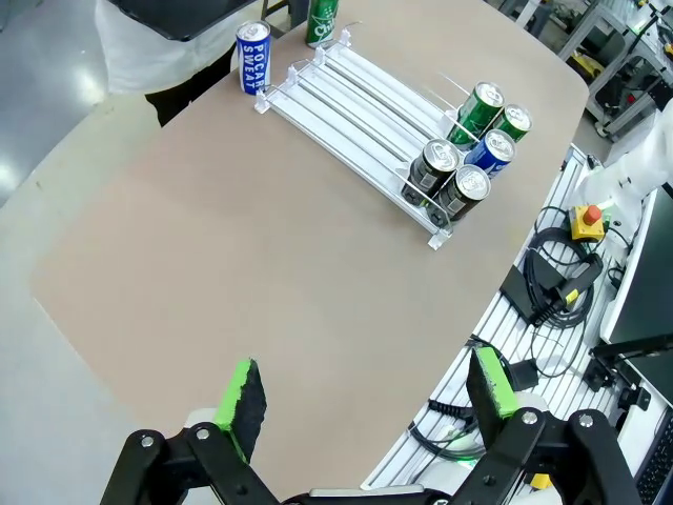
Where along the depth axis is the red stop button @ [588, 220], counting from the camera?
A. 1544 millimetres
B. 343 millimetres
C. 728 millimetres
C
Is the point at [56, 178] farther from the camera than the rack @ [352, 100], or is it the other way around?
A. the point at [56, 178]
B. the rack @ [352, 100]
A
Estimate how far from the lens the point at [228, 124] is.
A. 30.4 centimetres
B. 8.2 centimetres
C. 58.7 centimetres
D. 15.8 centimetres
C
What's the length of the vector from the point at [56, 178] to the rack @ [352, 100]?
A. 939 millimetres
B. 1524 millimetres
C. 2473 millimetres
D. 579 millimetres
B
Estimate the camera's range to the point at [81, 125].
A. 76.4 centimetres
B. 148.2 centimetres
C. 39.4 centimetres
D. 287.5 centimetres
B
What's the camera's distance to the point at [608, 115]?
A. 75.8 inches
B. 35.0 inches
A
